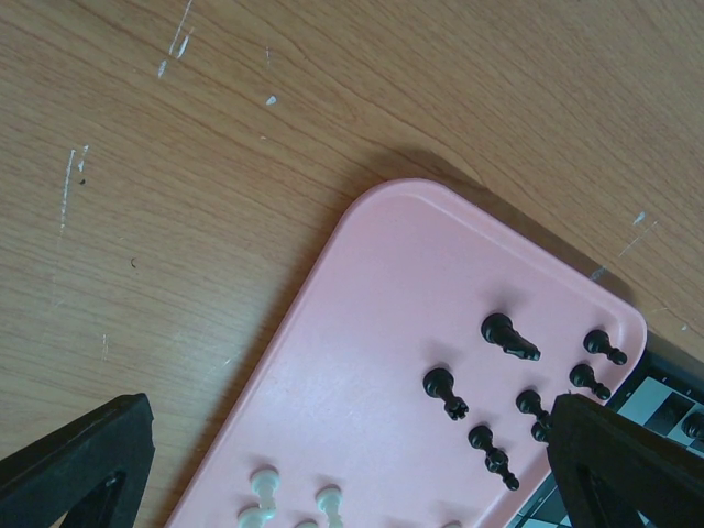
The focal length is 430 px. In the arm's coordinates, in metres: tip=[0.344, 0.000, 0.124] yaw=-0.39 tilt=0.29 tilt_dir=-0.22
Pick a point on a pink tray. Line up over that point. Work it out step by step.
Pink tray: pixel (333, 409)
Where the gripper would land: (281, 253)
Error right in the image ≈ 0.022 m
Error up in the image ≈ -0.091 m
Image right, in the arm's axes = (cos(yaw), sin(yaw)) = (cos(-0.39), sin(-0.39)) = (0.925, -0.380)
Image up, in the arm's axes = (-sin(yaw), cos(yaw)) = (0.380, 0.925)
Move = error right × image right + error up × image up = 0.022 × (0.925, -0.380) + (-0.091) × (0.380, 0.925) = (-0.014, -0.093) m
Goal = tip + move = (0.344, 0.000) + (-0.014, -0.093) = (0.330, -0.093) m
Distance to move = √((-0.014)² + (-0.093)²) = 0.094 m
Already lined up (within 0.02 m)? 0.094 ≥ 0.02, so no
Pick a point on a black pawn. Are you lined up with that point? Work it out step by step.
Black pawn: pixel (583, 373)
Where the gripper would land: (281, 253)
Error right in the image ≈ 0.183 m
Error up in the image ≈ -0.096 m
Image right, in the arm's axes = (cos(yaw), sin(yaw)) = (cos(-0.39), sin(-0.39)) = (0.925, -0.380)
Image up, in the arm's axes = (-sin(yaw), cos(yaw)) = (0.380, 0.925)
Move = error right × image right + error up × image up = 0.183 × (0.925, -0.380) + (-0.096) × (0.380, 0.925) = (0.133, -0.158) m
Goal = tip + move = (0.344, 0.000) + (0.133, -0.158) = (0.477, -0.158) m
Distance to move = √(0.133² + (-0.158)²) = 0.207 m
Lined up (within 0.02 m)? 0.207 ≥ 0.02, so no
